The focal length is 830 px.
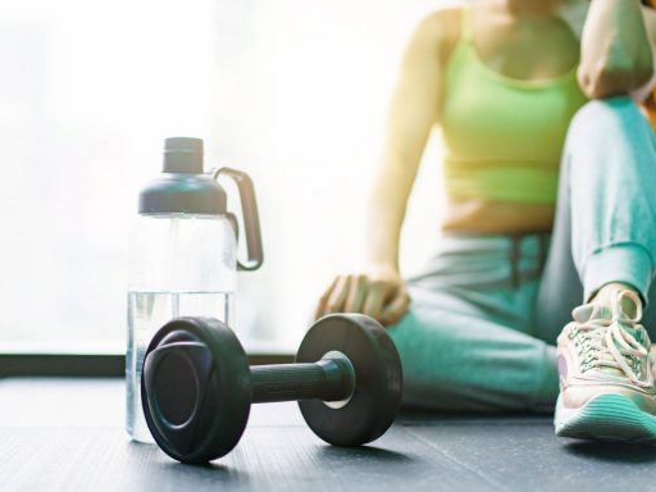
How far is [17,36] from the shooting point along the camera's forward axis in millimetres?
2261

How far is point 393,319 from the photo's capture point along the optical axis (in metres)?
1.42

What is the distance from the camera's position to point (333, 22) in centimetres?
224

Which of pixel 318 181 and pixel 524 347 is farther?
pixel 318 181

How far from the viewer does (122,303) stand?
7.97 feet

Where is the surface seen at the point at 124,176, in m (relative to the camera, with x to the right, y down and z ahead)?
(-0.54, -0.19, 2.21)

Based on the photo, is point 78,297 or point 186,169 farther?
point 78,297

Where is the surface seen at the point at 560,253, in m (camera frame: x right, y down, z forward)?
(0.41, 0.01, 1.46)

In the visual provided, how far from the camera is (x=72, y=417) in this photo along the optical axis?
1388 millimetres

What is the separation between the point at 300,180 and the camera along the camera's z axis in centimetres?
225

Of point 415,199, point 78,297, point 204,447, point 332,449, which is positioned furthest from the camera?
point 78,297

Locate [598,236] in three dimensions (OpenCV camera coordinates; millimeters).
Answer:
(398, -14, 1228)

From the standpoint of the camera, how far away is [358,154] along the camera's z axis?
7.29 ft

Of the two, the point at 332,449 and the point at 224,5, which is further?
the point at 224,5

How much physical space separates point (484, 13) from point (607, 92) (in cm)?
43

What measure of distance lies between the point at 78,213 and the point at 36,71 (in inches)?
16.8

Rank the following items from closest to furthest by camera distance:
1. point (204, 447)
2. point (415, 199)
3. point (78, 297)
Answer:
point (204, 447) → point (415, 199) → point (78, 297)

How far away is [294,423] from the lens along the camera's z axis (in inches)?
52.3

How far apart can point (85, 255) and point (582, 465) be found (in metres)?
1.87

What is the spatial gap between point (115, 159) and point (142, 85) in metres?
0.21

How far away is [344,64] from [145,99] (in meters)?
0.53

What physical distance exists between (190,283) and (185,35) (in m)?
1.28

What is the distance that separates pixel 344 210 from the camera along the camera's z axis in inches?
88.2
